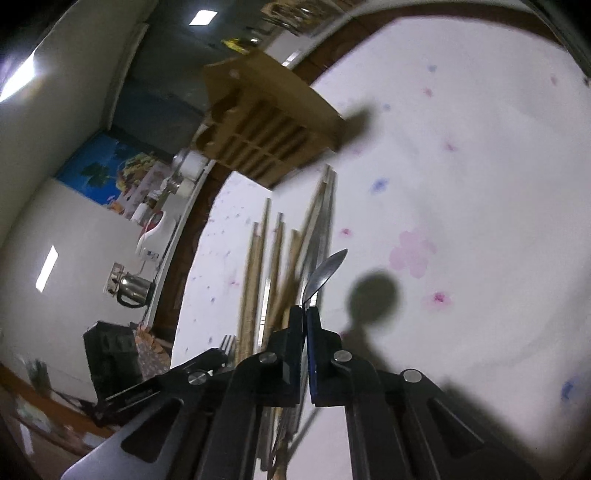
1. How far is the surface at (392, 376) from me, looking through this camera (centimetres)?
6.9 cm.
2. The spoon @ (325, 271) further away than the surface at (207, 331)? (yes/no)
No.
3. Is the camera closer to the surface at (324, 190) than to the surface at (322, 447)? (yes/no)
No.
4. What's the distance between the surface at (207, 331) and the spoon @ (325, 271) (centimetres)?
27.5 cm.
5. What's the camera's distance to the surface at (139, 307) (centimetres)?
102.0 cm.
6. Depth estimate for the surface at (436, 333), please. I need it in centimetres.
8.8 cm.
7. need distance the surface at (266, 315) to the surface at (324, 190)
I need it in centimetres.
12.9 cm.
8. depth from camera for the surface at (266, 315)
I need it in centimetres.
20.2 cm.
